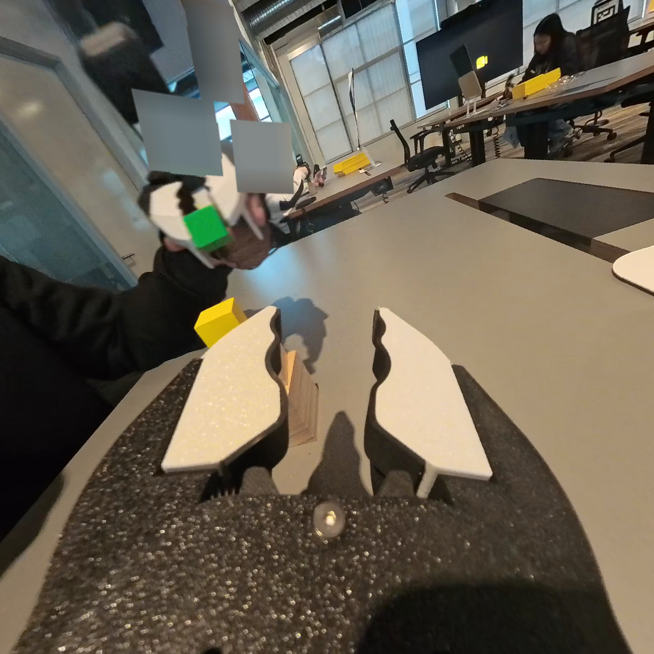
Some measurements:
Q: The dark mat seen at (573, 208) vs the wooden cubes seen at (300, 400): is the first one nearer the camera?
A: nope
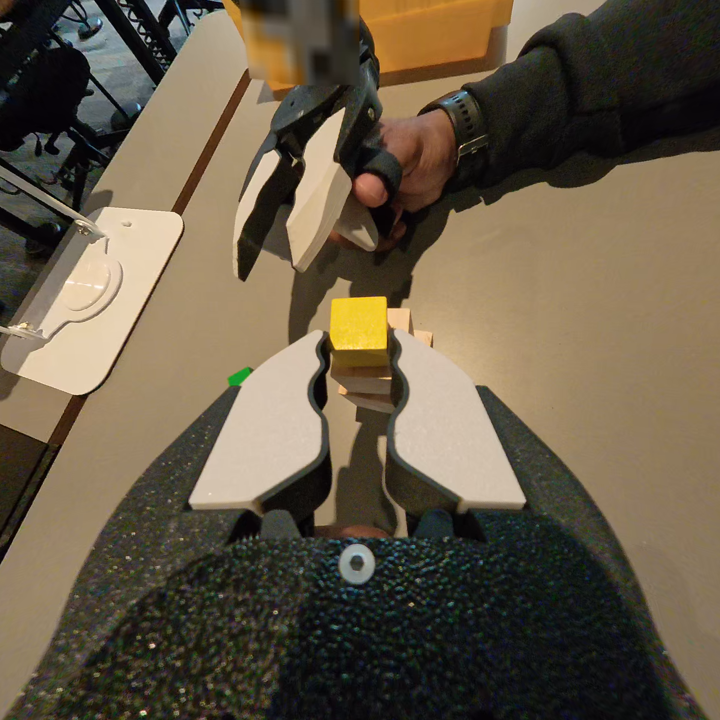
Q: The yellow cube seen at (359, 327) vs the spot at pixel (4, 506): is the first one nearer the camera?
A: yep
